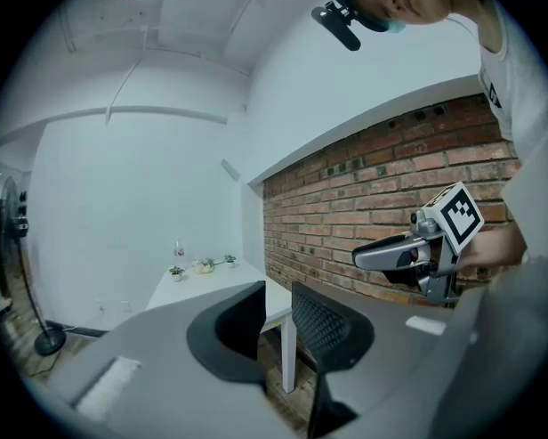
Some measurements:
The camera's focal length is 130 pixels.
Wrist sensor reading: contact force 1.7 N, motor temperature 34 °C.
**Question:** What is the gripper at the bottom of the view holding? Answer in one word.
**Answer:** Nothing

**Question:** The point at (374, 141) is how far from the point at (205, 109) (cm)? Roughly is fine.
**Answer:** I get 146cm.

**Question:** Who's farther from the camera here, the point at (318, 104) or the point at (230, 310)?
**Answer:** That would be the point at (318, 104).

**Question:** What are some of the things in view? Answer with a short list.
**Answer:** Standing fan, white table, small plants, person's arm, black-and-white square marker

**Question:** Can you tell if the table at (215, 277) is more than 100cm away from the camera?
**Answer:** No.

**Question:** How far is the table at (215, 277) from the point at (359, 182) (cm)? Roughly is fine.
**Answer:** The distance is about 88cm.

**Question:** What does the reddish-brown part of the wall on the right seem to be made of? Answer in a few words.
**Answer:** Bricks and mortar

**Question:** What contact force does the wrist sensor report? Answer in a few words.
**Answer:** 1.7 N

